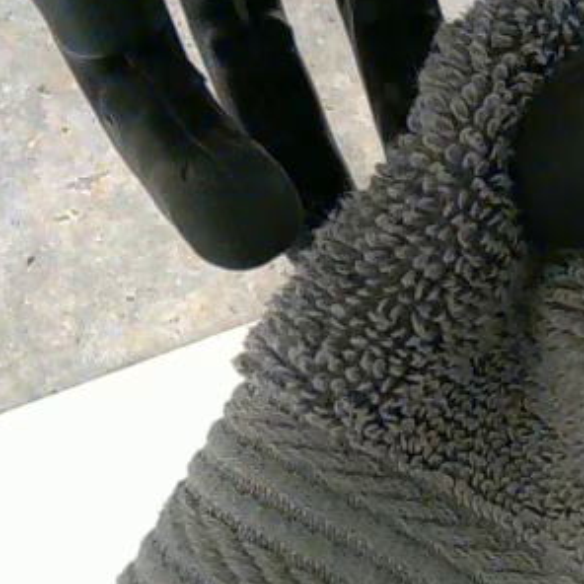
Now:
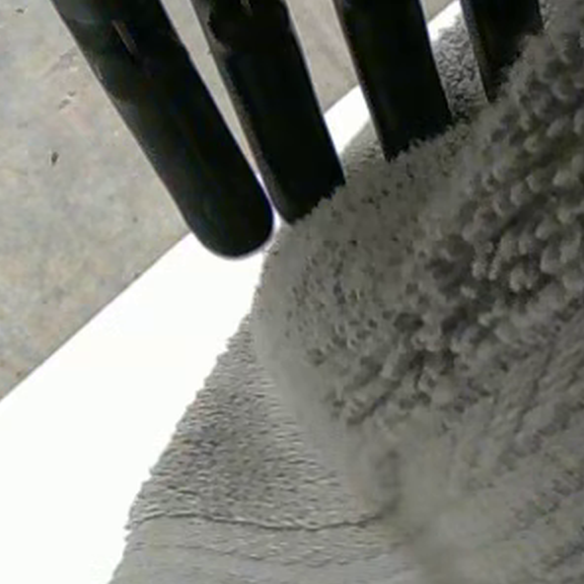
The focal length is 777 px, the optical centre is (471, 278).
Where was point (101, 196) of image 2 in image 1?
[56, 308]
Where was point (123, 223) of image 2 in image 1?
[64, 340]
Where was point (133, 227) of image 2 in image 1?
[71, 346]
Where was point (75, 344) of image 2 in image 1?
out of view
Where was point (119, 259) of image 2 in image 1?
[44, 371]
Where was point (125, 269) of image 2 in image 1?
[45, 382]
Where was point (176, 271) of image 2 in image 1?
[94, 407]
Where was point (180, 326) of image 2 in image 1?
[75, 474]
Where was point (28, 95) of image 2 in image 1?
[34, 200]
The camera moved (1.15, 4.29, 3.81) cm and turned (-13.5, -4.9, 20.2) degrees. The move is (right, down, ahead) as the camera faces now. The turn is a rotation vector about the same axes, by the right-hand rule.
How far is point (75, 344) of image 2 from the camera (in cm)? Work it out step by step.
Same point in image 1: out of view, so can't triangulate
Depth by eye ≈ 54.8 cm
